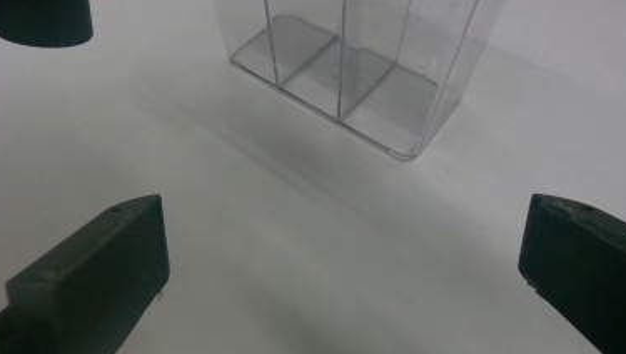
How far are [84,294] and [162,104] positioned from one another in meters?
0.157

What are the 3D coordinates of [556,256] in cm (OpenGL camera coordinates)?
(5.2, -1.7, -7.7)

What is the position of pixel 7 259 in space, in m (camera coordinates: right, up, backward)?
(-0.129, -0.035, -0.150)

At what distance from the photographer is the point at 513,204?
6.34 inches

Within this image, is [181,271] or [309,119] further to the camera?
[309,119]

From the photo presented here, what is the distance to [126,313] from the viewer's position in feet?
0.235

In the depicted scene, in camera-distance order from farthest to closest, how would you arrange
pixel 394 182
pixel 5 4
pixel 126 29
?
1. pixel 126 29
2. pixel 394 182
3. pixel 5 4

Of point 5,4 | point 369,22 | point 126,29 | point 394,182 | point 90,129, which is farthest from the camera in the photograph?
point 126,29

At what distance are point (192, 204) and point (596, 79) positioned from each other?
22.6 cm

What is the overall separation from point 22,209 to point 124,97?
0.249ft

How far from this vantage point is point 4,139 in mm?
186

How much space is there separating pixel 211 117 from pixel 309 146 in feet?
0.184

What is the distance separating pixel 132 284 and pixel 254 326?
0.233 ft

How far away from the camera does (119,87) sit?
0.206 m

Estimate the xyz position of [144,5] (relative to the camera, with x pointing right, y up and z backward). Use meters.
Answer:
(-0.117, 0.119, -0.250)

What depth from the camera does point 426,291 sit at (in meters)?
0.141

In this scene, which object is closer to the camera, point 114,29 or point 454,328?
point 454,328

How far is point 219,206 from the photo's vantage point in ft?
0.534

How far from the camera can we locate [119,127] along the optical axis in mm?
189

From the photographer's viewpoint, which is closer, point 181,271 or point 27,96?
point 181,271

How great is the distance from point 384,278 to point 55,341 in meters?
0.114

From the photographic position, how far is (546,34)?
0.740ft

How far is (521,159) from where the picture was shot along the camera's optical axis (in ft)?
0.572
